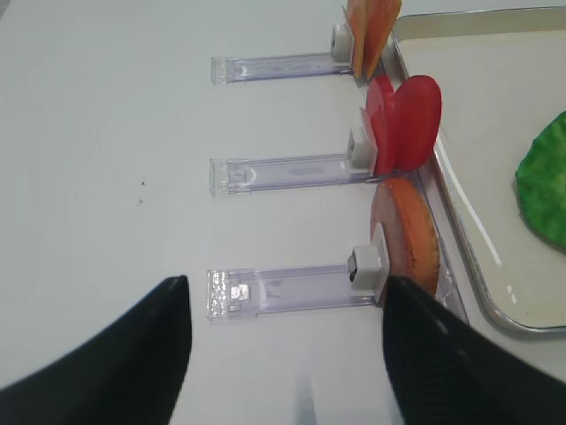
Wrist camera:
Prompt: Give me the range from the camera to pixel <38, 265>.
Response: 339 mm

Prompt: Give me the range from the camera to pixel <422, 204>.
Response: 238 mm

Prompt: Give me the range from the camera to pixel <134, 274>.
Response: 327 mm

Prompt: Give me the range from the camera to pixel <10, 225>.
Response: 360 mm

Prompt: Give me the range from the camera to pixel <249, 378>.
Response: 283 mm

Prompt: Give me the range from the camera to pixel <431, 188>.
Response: 332 mm

